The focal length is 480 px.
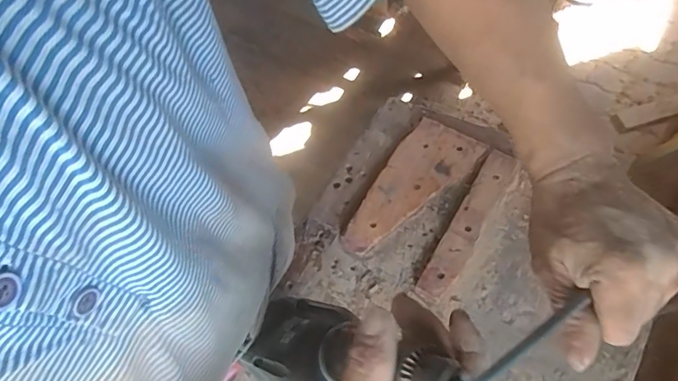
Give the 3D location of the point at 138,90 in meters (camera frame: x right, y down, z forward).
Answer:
(-0.094, -0.047, 0.223)

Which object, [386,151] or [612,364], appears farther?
[386,151]

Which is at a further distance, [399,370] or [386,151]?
[386,151]

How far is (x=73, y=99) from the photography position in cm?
19.2

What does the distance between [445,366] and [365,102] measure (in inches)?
59.68

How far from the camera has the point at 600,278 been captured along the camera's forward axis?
0.28 metres

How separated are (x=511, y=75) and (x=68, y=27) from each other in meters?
0.26

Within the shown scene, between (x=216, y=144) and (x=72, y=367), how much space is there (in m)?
0.15

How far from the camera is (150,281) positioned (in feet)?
0.87

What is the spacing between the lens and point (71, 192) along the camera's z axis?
20.1 centimetres

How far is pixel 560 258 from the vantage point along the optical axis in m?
0.30

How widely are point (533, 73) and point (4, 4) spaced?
280 mm

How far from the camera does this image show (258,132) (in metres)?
0.42

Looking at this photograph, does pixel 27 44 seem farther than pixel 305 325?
No

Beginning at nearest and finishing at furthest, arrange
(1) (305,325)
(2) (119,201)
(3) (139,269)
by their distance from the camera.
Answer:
(2) (119,201), (3) (139,269), (1) (305,325)

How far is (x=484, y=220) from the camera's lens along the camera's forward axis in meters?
0.69

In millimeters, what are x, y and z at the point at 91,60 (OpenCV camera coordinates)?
(-102, -54, 197)

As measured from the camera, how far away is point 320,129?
1.68m

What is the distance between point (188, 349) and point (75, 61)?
21.0 centimetres

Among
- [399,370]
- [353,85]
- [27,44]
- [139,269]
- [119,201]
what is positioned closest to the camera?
[27,44]

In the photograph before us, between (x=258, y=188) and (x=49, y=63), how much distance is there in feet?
0.76

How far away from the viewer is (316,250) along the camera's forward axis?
0.69 metres

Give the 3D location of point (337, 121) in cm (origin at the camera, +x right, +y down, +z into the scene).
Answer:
(-0.6, -24.5, 169.8)
